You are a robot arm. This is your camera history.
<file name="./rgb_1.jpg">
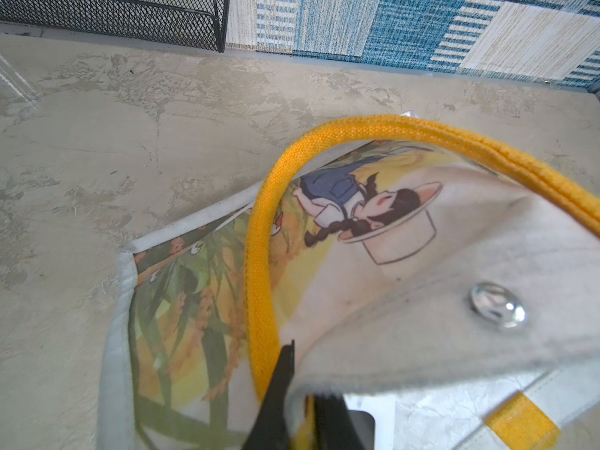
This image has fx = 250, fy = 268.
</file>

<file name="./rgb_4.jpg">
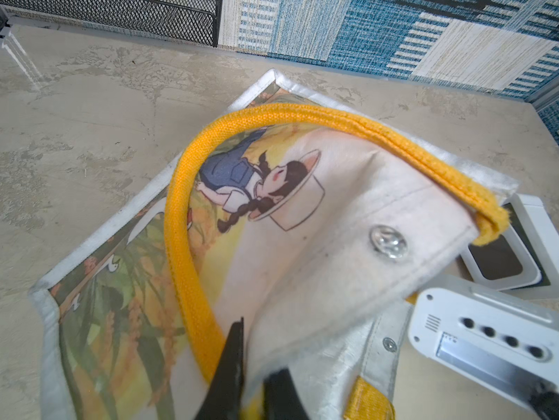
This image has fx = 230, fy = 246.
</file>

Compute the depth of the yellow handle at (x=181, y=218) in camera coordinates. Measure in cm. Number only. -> 14.5
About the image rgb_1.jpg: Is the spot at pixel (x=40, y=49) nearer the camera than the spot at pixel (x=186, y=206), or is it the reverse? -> spot at pixel (x=186, y=206)
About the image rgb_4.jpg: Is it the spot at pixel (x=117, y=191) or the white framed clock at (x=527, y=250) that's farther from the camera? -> white framed clock at (x=527, y=250)
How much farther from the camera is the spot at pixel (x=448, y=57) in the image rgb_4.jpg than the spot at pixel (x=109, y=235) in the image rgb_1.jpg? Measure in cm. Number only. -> 26.3
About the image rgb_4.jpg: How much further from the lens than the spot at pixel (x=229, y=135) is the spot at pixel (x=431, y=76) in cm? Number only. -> 42.1
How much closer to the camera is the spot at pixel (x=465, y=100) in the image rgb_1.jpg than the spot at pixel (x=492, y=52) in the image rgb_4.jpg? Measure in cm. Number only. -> 9.4
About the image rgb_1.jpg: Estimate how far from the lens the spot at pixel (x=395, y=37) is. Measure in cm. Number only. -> 44.1
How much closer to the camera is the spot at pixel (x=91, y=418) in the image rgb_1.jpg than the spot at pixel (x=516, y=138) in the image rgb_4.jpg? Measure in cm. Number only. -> 33.4
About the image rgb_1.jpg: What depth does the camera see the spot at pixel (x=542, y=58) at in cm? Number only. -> 49.1
